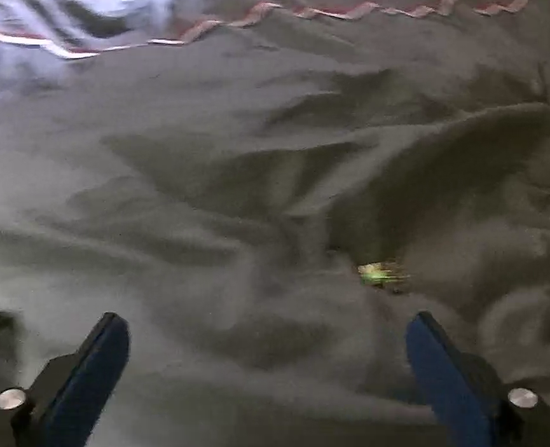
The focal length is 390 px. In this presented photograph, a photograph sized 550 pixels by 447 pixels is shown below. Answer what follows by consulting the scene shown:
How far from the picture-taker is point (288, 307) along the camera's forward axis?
7.58 inches

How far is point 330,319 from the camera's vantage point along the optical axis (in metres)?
0.189

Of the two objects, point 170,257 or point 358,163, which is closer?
point 170,257

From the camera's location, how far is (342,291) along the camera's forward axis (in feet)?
0.650

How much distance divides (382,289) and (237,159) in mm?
115

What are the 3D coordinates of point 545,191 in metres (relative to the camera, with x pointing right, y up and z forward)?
(0.210, 0.024, 0.252)

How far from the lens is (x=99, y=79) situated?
33.4cm

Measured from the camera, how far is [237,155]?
0.781 feet

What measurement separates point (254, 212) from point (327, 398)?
0.388 ft

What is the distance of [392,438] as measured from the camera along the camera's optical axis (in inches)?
5.72

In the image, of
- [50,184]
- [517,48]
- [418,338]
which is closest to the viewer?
[418,338]

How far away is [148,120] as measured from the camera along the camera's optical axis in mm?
268

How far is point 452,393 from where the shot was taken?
0.269ft

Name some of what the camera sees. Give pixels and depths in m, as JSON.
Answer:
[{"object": "grey duvet", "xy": [210, 125], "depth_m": 0.255}]

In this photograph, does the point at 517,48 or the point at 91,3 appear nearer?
the point at 517,48

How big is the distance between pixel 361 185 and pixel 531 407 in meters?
0.170

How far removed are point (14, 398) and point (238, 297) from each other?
13.5 centimetres

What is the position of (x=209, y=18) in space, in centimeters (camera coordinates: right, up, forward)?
(-7.6, 24.0, 41.1)
